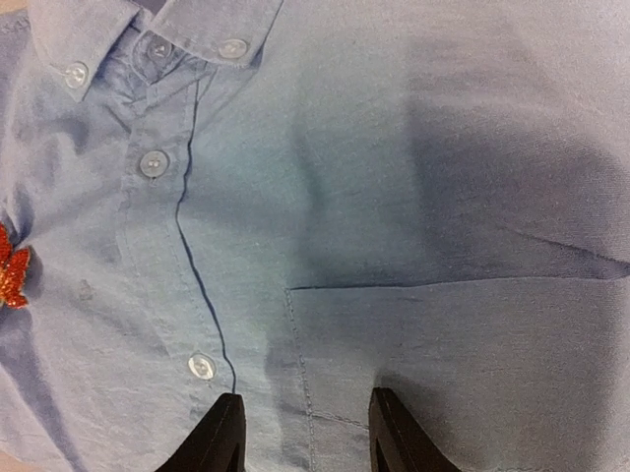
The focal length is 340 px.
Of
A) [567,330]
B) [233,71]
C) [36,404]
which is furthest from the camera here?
[36,404]

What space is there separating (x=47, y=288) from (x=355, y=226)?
174 millimetres

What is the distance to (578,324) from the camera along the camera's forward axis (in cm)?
6.9

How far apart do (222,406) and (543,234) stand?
0.100 m

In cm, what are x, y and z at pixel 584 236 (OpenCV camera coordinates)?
(7.5, 0.0, 7.1)

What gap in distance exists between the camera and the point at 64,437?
16.3 cm

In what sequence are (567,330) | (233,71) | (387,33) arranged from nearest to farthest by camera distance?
1. (567,330)
2. (387,33)
3. (233,71)

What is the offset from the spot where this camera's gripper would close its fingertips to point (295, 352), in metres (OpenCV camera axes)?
(-0.004, -0.011, 0.021)

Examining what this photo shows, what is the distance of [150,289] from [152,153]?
0.199 feet

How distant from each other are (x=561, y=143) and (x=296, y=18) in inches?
3.93

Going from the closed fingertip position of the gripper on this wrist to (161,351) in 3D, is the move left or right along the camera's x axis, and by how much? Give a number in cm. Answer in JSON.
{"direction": "left", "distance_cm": 6.8}

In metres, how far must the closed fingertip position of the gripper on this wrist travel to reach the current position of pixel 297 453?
0.034

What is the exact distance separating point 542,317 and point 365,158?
0.237 ft

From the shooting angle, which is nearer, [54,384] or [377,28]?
[377,28]

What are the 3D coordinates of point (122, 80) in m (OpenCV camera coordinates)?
(-0.092, -0.078, 0.139)

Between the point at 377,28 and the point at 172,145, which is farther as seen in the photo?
the point at 172,145

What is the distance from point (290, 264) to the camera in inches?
4.59

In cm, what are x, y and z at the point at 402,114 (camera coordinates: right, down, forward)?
(2.9, -3.8, 9.9)

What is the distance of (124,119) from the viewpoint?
0.467 ft

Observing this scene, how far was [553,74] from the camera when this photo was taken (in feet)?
0.242

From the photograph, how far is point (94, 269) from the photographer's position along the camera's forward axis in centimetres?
14.8

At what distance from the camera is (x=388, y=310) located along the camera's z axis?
3.95 inches

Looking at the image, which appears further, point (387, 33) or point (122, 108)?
point (122, 108)

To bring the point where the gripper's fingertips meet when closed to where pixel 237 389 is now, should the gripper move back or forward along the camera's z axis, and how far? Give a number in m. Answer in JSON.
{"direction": "forward", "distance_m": 0.032}

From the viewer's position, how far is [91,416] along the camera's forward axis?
15.7 centimetres

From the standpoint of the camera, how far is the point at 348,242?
108 mm

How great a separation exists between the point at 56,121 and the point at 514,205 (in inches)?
8.78
